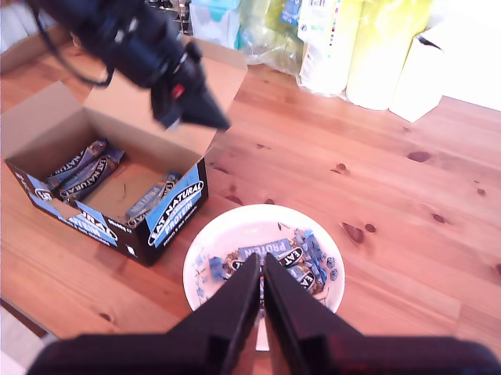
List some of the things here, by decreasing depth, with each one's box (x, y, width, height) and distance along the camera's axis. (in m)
- open cardboard box: [0, 25, 71, 48]; 0.854 m
- clear plastic bag: [239, 0, 64, 75]; 0.770 m
- white carton: [389, 25, 56, 98]; 0.642 m
- protein bar: [45, 138, 62, 53]; 0.584 m
- protein bar: [58, 149, 66, 53]; 0.547 m
- open cardboard box: [2, 41, 245, 224]; 0.523 m
- protein bar: [126, 173, 55, 54]; 0.507 m
- white plate: [183, 205, 162, 146]; 0.492 m

